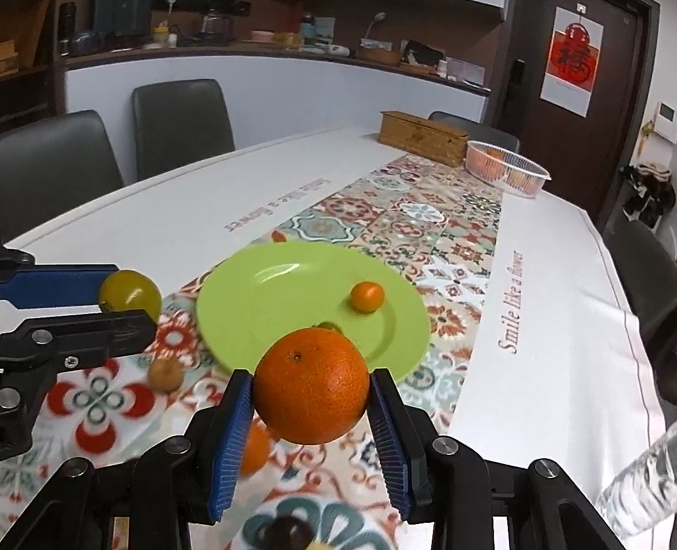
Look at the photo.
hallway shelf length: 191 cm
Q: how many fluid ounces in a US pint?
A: There are 16 US fluid ounces in a US pint.
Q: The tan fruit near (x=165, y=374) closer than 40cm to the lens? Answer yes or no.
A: yes
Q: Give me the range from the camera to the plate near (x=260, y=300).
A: approx. 34.3cm
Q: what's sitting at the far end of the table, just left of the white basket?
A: It's a brown rectangular box.
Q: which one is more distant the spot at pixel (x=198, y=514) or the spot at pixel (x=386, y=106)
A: the spot at pixel (x=386, y=106)
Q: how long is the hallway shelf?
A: The hallway shelf is 191 cm long.
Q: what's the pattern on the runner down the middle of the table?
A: colorful floral tile patchwork
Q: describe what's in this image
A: A gripper holds an orange over a table with a green plate and other small fruit, while another gripper at the left holds a small yellow-green fruit.
